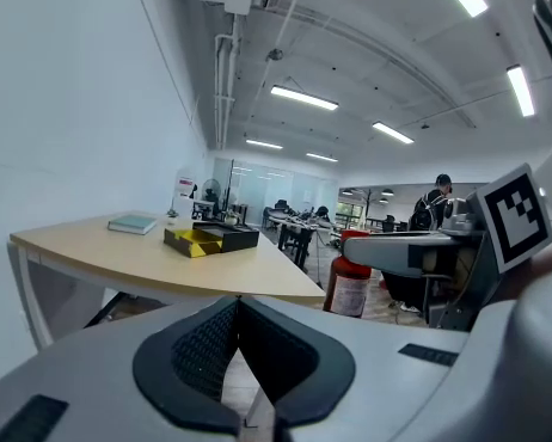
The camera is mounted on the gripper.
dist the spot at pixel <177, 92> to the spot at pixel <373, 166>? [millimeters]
Best guess: 6150 mm.
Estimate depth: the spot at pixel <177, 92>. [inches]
I'd estimate 66.6 in.
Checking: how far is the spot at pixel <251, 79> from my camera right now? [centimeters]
345.1 cm or so.
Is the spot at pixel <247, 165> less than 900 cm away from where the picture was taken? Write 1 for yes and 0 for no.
1
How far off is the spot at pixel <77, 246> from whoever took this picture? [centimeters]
Somewhere near 34.5 cm.
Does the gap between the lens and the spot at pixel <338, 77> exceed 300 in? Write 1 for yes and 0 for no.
0
